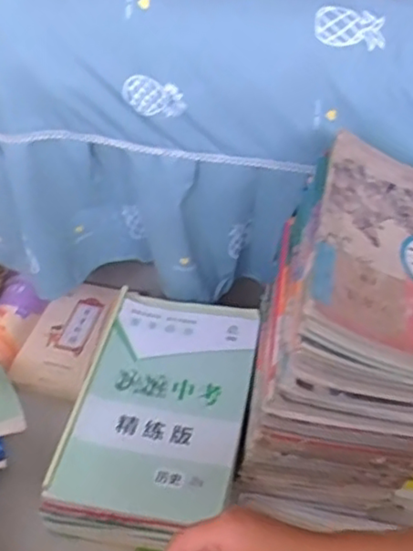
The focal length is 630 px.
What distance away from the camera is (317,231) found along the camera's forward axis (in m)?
0.60

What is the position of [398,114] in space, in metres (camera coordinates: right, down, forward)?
(0.227, -0.190, 0.733)

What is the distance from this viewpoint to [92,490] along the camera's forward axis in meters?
0.72

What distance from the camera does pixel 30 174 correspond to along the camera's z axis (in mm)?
835

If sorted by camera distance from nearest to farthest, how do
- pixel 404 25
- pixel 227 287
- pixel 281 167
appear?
1. pixel 404 25
2. pixel 281 167
3. pixel 227 287

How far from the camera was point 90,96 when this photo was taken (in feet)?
2.43

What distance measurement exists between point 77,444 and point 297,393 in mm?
289

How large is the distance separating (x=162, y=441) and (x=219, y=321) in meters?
0.19

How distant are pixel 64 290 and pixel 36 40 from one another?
37.8 centimetres

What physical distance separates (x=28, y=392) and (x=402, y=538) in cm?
64.3

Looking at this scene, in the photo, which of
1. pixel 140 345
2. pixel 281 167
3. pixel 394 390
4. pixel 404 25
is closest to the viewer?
pixel 394 390

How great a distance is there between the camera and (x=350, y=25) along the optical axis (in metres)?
0.69

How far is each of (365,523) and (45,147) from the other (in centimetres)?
63.2

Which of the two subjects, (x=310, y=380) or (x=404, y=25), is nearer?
(x=310, y=380)

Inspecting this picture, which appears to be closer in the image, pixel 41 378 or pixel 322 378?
pixel 322 378

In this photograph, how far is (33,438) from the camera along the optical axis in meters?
0.90

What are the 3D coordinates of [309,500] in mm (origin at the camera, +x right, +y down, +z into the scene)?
(129, 281, 803)

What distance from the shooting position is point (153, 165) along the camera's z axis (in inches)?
30.98

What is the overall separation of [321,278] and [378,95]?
28.4cm

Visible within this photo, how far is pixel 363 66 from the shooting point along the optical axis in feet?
2.32

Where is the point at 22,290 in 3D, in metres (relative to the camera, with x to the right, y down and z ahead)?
(-0.292, 0.024, 1.018)

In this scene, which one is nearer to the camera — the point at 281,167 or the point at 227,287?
the point at 281,167

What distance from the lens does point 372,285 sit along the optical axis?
57.7 centimetres
